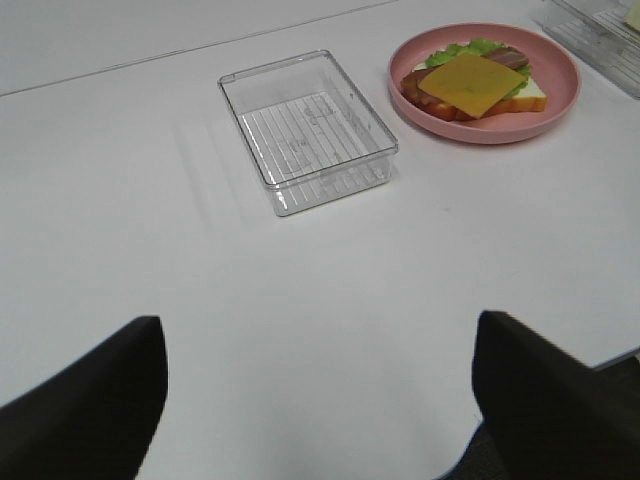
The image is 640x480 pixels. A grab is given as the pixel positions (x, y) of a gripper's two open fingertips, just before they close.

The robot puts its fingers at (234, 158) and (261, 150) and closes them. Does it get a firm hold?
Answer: Yes

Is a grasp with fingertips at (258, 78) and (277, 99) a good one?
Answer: Yes

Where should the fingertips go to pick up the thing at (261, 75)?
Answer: [[340, 127], [390, 123]]

